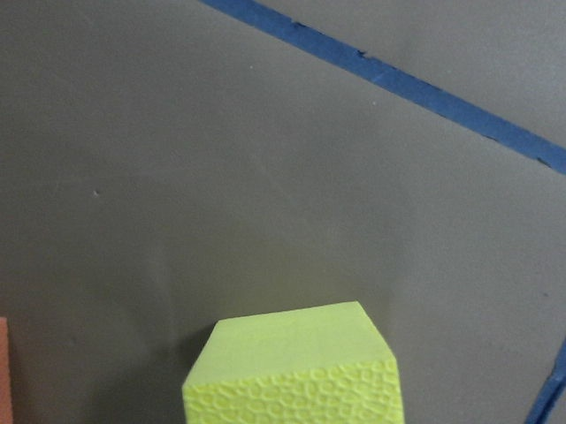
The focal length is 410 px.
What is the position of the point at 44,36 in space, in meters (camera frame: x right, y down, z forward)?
(-0.102, -0.076, 0.175)

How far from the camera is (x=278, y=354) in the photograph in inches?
5.07

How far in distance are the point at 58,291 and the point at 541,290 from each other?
0.680ft

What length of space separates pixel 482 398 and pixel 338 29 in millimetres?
170

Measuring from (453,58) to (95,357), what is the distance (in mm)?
199

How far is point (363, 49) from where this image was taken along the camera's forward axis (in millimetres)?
173

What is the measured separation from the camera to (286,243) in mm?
176

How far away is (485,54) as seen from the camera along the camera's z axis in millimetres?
173

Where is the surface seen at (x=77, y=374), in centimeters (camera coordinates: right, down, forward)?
(-9.0, 7.0, 17.8)

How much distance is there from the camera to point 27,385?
0.586 feet

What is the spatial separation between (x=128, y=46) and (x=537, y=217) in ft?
0.617

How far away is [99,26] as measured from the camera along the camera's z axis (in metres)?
0.174

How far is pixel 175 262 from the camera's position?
177 mm

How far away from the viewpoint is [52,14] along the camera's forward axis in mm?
174

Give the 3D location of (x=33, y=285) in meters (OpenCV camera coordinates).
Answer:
(-0.108, 0.031, 0.178)

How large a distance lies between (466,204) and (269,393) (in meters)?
0.115

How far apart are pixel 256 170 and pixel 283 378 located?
0.090 m

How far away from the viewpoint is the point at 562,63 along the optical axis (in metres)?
0.172
